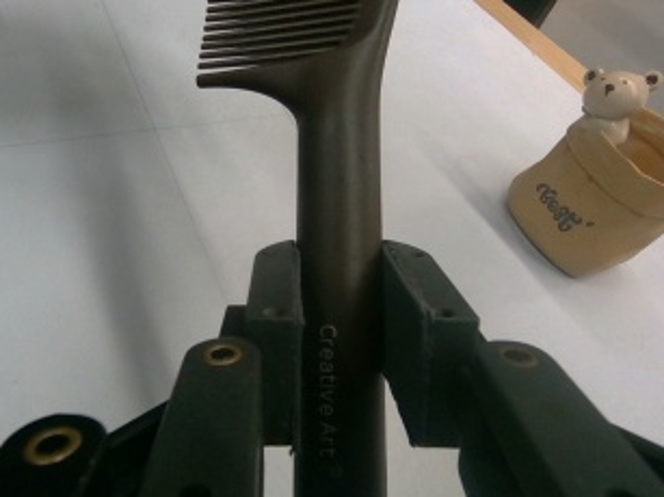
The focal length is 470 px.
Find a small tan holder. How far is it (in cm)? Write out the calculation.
Pixel: (604, 195)
Opposite edges: (566, 137), (655, 236)
Apparent span = sqrt((655 - 566)**2 + (236 - 137)**2) = 133 px
Physical span ~ 7.2 cm
Distance from the camera = focal length * physical span / apparent span = 470 * 7.2 / 133 = 25.4 cm
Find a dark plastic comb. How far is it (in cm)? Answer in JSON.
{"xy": [290, 48], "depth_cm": 9.4}
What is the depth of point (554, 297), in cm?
27.7
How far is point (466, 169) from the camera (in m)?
0.334
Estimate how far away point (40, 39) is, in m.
0.322
